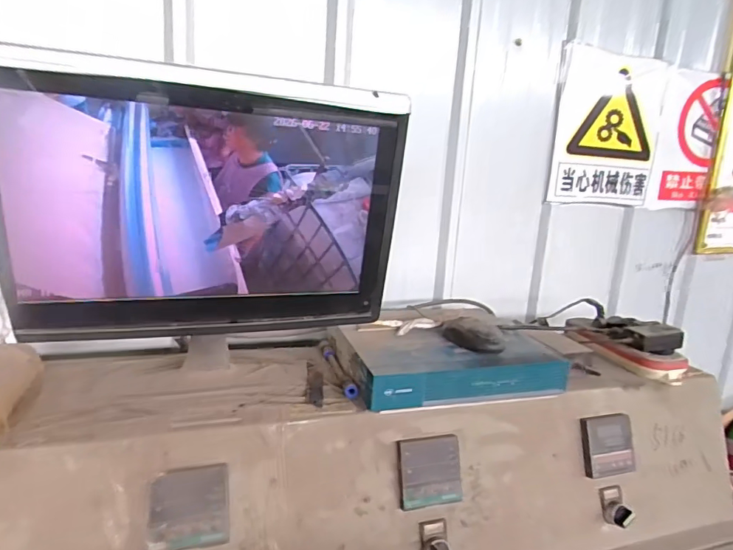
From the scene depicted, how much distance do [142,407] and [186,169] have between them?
24.6 cm

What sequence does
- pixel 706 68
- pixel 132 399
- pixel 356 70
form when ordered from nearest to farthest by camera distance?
pixel 132 399 → pixel 356 70 → pixel 706 68

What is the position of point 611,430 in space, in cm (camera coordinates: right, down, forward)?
(31.2, 19.8, 60.2)

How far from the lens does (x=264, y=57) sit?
68.2 cm

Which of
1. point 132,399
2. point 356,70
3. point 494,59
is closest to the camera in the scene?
point 132,399

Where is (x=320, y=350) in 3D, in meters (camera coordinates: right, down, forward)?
(-0.063, 0.104, 0.658)

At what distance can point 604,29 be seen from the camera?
2.915 ft

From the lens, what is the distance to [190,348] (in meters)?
0.544

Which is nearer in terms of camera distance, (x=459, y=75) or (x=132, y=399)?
(x=132, y=399)

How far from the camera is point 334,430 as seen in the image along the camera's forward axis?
0.492m

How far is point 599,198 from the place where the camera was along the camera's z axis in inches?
37.36

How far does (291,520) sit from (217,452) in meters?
0.103

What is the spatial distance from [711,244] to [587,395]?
2.753 feet

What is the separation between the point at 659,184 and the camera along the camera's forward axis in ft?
3.269

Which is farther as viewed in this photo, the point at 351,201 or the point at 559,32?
the point at 559,32

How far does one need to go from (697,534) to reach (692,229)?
2.153 feet

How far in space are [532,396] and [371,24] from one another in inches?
23.50

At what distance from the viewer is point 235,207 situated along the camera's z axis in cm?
48.7

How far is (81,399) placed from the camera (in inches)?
19.87

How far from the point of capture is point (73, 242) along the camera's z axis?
44.8 cm

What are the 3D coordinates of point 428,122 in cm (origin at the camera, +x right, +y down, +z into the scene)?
(10.6, -26.2, 81.0)

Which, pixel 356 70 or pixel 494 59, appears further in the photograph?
pixel 494 59

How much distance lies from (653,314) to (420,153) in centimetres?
73.8
